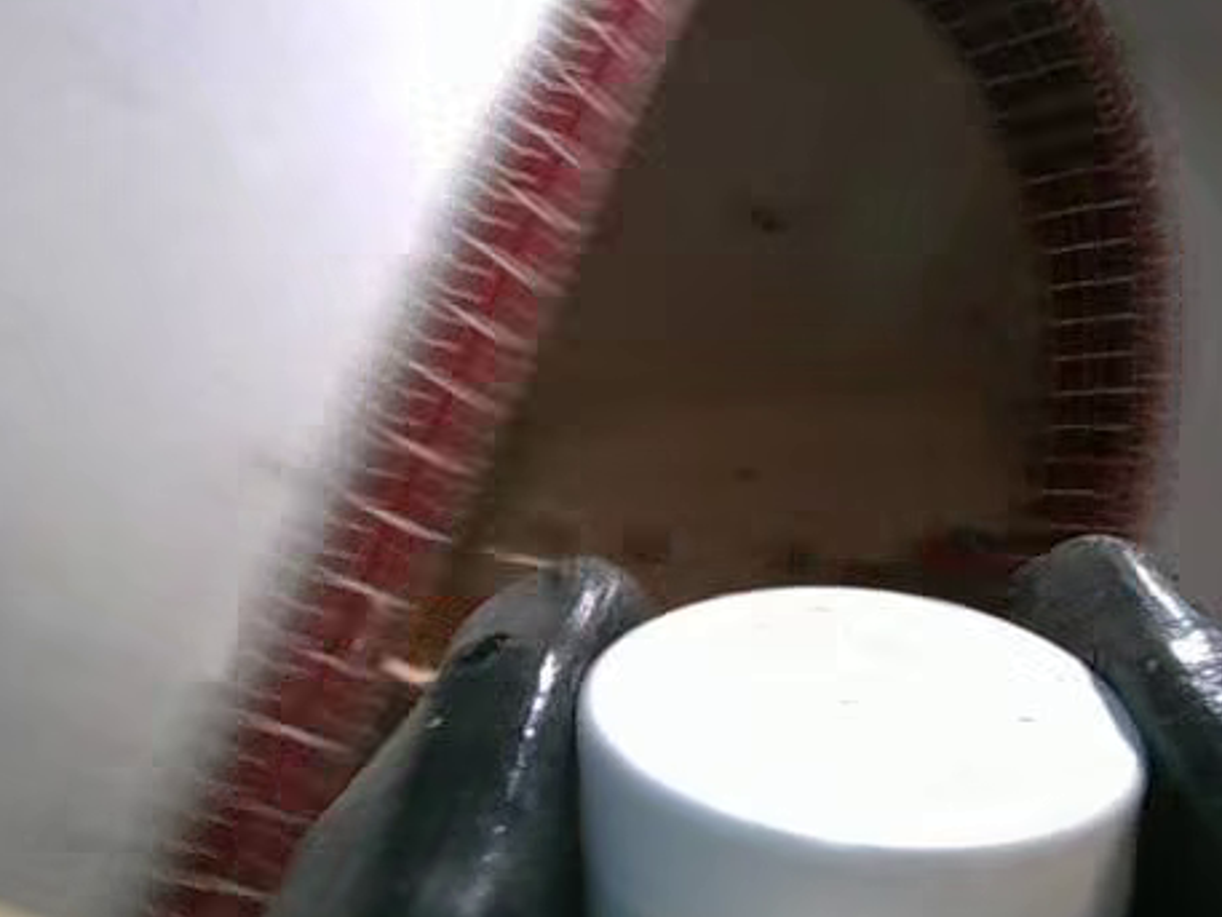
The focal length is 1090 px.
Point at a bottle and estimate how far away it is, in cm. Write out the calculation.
Location: (862, 795)
Opposite edges: (590, 889), (1127, 899)
Apparent span = √((1127 - 590)² + (899 - 889)²) = 537 px
True span ≈ 3.2 cm
Depth = focal length · true span / apparent span = 1090 · 3.2 / 537 = 6.5 cm
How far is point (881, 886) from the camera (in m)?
0.06
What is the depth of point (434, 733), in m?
0.07
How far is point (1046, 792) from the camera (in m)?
0.06
